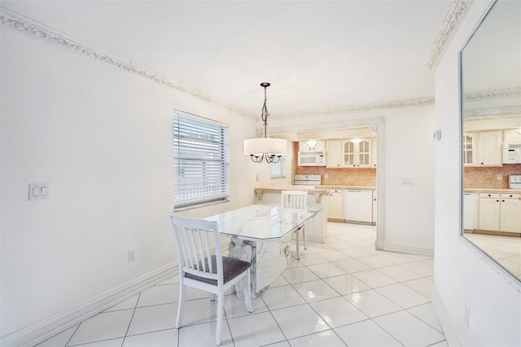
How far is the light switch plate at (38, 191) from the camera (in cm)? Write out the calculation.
Endpoints: (28, 192), (48, 192)
True span ≈ 14.4 cm
Span in the image = 48 − 28 = 20 px
Focal length ≈ 250 px
Distance = focal length × true span ÷ span in the image = 250 × 14.4 ÷ 20 = 180.0 cm
